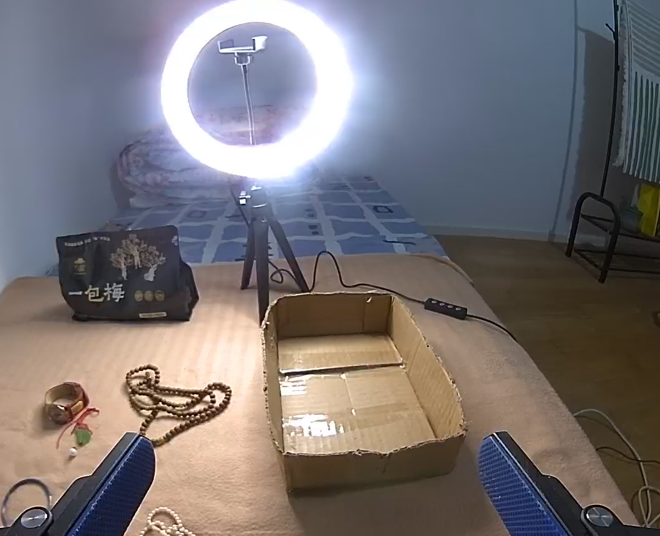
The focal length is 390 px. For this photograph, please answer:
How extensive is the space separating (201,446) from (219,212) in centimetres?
92.6

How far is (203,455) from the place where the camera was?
0.334 meters

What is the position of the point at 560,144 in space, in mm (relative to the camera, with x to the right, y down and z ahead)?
(1292, -745, 1823)

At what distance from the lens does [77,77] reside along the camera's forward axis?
0.903 metres

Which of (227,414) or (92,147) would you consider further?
(92,147)

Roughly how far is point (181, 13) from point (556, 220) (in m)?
2.243

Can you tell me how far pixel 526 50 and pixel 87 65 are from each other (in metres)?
1.957

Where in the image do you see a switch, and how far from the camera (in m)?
[441,303], 0.602 m

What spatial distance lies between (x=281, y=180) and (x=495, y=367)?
1.047 metres

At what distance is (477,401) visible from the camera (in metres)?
0.412

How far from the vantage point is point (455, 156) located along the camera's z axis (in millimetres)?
1835

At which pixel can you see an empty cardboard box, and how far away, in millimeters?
(356,389), 424 millimeters

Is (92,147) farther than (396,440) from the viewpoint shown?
Yes

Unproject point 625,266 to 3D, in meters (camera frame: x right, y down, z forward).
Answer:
(1.716, -0.083, 1.766)

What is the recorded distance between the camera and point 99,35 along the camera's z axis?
97.8 cm

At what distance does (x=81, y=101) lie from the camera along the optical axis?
950mm

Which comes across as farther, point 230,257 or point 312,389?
point 230,257

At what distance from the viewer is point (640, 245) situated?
193.1 cm

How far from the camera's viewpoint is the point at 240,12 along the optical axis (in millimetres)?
430
